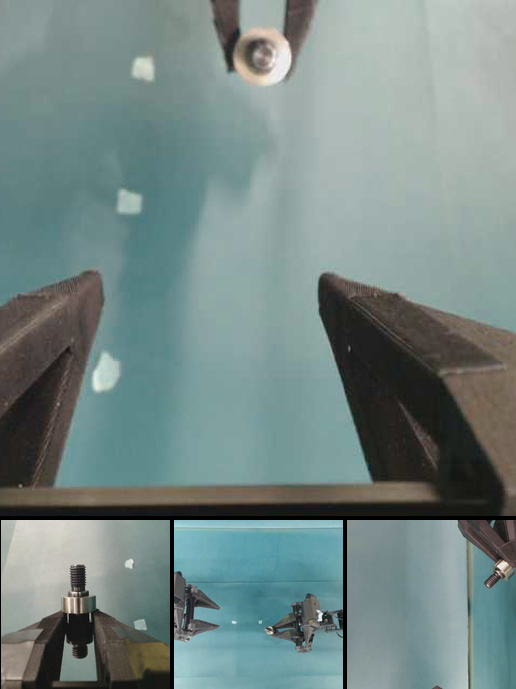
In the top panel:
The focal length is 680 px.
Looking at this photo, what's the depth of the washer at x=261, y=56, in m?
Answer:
0.318
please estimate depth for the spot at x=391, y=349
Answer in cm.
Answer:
10.5
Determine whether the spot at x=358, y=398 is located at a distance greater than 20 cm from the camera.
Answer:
Nope.
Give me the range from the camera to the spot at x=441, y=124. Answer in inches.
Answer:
17.2
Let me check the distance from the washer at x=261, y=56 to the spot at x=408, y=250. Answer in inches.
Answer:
5.5
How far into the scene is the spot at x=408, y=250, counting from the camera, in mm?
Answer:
385
